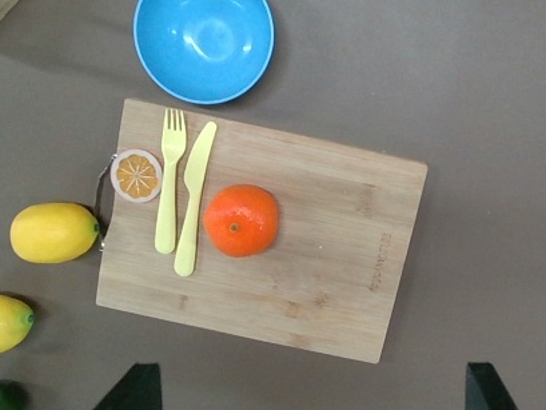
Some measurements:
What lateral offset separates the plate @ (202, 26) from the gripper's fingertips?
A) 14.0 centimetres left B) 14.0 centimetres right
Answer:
A
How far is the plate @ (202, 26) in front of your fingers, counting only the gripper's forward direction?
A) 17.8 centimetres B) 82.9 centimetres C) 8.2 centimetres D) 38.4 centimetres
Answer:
D
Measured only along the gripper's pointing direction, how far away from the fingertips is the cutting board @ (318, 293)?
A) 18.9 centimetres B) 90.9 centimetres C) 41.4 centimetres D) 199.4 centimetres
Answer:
C
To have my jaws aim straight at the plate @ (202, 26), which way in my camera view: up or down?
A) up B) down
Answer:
A
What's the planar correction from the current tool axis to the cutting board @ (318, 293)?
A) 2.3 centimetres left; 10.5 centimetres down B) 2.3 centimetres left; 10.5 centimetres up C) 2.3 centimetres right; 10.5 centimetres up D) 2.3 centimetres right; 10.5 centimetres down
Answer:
A
